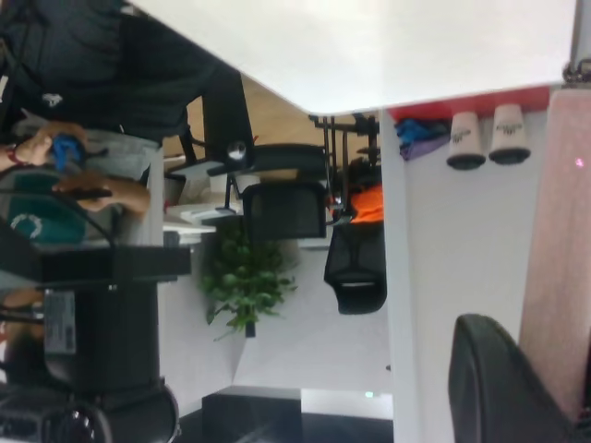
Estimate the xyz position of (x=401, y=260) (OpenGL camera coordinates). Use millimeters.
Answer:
(253, -83, -1435)

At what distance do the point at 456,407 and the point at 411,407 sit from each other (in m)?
1.373

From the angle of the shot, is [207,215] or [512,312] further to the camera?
[207,215]

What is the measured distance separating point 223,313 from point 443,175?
2816 mm

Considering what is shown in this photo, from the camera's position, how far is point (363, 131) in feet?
9.470

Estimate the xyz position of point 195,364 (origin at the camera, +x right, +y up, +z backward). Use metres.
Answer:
(-0.709, -0.911, -3.788)

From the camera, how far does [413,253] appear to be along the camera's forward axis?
1423 millimetres

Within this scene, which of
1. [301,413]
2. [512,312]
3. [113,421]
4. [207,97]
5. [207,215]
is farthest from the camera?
[301,413]

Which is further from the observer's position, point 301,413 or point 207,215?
point 301,413

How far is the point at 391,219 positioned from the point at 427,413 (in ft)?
1.595

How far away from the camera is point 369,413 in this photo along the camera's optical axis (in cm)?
383.8

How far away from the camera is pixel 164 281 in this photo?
0.479 m

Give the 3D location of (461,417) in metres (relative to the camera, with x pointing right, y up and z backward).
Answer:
(0.033, -0.040, -0.119)

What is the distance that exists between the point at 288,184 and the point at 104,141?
1.509m

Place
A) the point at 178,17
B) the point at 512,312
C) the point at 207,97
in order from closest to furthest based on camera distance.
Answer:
the point at 178,17
the point at 512,312
the point at 207,97

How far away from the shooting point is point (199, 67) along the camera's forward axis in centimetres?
119.8

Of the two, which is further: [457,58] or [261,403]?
[261,403]

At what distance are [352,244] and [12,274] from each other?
2642mm

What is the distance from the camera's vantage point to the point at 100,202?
1228mm

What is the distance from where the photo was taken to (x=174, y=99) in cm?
123.9

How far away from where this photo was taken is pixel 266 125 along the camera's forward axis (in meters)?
2.914

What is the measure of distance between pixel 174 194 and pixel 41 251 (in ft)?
10.383

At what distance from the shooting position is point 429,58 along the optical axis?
1.503 feet
